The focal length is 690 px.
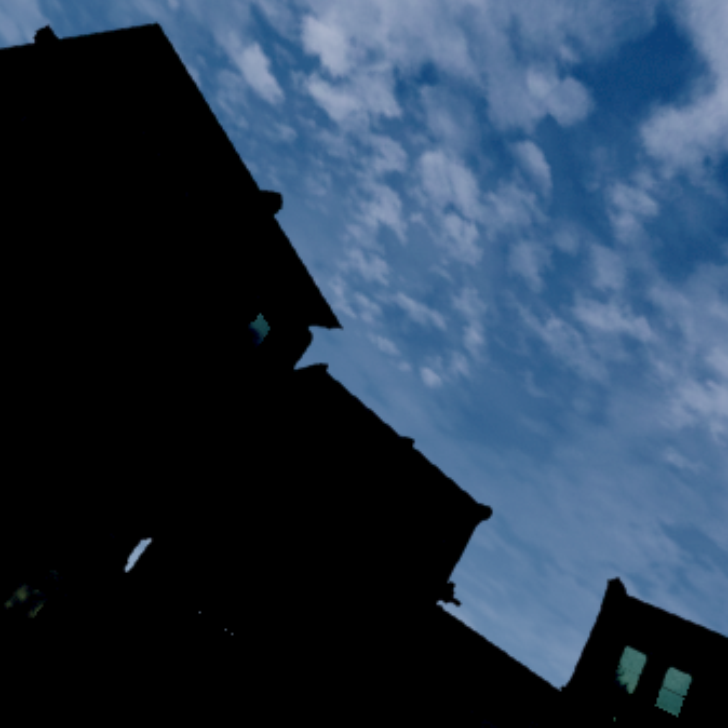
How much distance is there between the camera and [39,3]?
246 ft

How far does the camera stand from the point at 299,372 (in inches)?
1137

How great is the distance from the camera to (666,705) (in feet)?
97.1

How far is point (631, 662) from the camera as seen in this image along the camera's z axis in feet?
102

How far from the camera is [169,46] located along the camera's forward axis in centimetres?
1724
